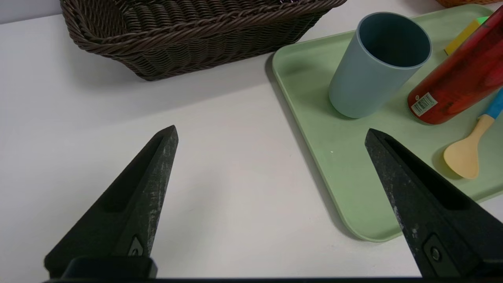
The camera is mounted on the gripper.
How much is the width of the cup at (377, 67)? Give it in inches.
About 2.7 in.
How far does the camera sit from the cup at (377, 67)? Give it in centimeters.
About 22.6 cm.
